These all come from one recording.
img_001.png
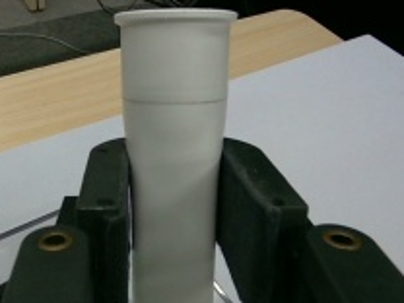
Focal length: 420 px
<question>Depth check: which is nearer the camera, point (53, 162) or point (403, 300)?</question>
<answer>point (403, 300)</answer>
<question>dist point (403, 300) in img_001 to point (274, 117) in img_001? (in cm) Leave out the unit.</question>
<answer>28.4</answer>
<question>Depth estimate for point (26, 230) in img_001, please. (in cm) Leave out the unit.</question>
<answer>22.6</answer>
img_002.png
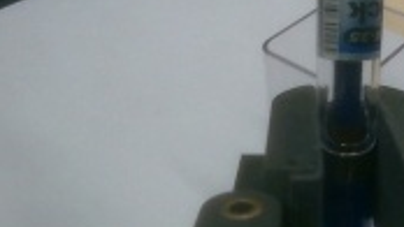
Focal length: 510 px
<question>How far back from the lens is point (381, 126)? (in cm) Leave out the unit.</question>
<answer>8.0</answer>
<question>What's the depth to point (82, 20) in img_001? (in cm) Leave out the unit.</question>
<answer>155.6</answer>
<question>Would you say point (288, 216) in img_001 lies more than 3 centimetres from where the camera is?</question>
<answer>Yes.</answer>
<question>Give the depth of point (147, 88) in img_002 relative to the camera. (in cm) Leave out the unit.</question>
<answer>36.5</answer>
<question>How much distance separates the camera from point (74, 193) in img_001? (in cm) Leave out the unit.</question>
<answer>24.9</answer>
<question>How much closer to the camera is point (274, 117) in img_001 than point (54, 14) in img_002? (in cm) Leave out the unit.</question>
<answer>12.0</answer>
